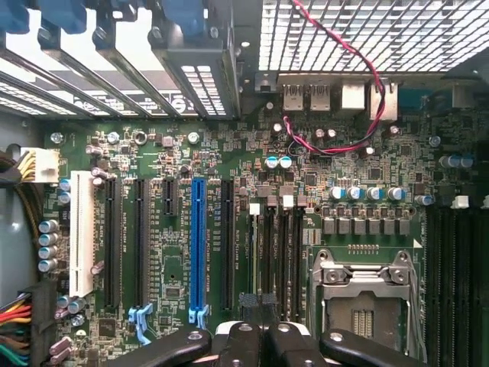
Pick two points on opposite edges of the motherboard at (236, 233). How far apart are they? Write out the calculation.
Actual size ~ 26.6 cm
Endpoints: (57, 238), (428, 228)
Size in the image = sqrt((428 - 57)**2 + (238 - 228)**2) = 371 px
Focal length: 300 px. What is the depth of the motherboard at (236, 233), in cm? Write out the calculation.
Distance = focal length * actual size / size in the image = 300 * 26.6 / 371 = 21.5 cm
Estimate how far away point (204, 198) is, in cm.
20.9
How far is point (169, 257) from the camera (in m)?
0.216
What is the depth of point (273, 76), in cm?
18.5
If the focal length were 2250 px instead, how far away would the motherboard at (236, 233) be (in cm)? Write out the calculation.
Distance = focal length * actual size / size in the image = 2250 * 26.6 / 371 = 161.3 cm
